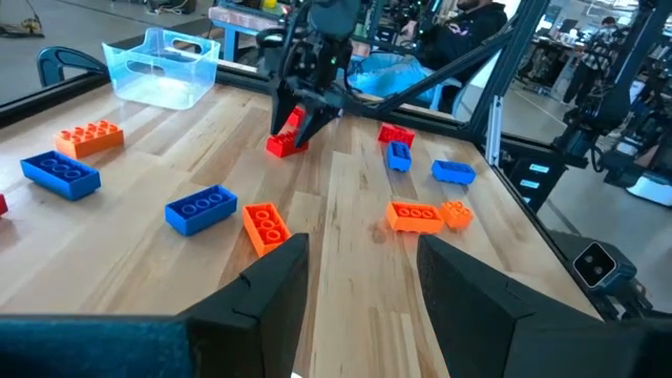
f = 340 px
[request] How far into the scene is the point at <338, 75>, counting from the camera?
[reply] 54 centimeters
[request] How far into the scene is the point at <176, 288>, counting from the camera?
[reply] 28 centimeters
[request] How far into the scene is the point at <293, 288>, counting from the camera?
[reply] 8 centimeters
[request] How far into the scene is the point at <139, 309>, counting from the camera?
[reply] 26 centimeters
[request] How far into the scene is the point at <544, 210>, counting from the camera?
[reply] 241 centimeters
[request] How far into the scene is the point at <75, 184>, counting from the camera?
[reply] 33 centimeters
